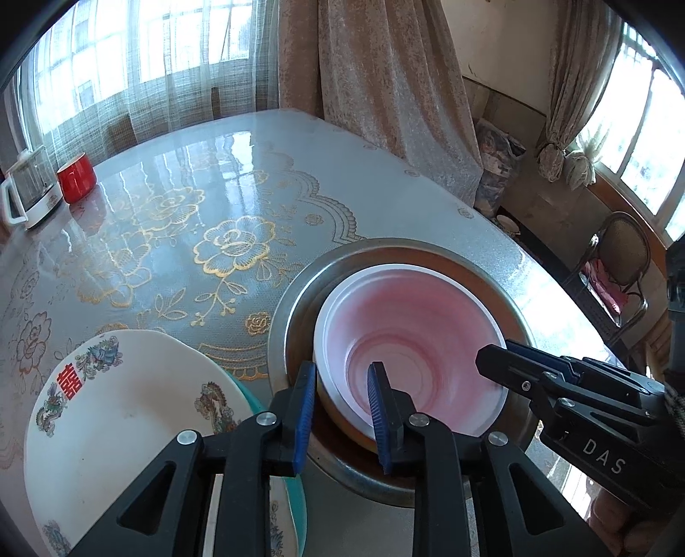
[request] What's the z-distance of the point at 326,261 from the camera?
[a] 4.8 centimeters
[b] 16.9 centimeters
[c] 9.0 centimeters
[d] 31.7 centimeters
[reply] b
[request] Give an estimate of the distance between the round table at 171,256 and the large steel basin at 295,300.
[a] 39.1 centimeters
[b] 18.0 centimeters
[reply] b
[request] Would you say the round table at 171,256 sits under 38 centimeters away from the camera?
[a] No
[b] Yes
[reply] b
